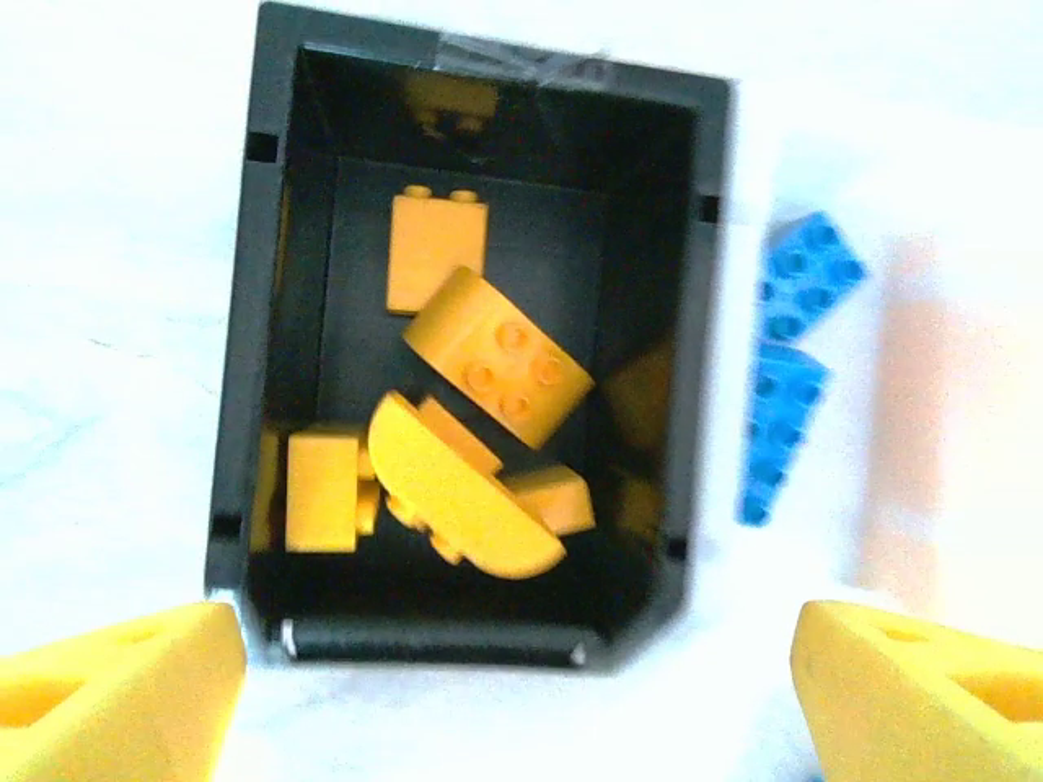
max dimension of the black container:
17.9 cm
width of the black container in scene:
11.9 cm
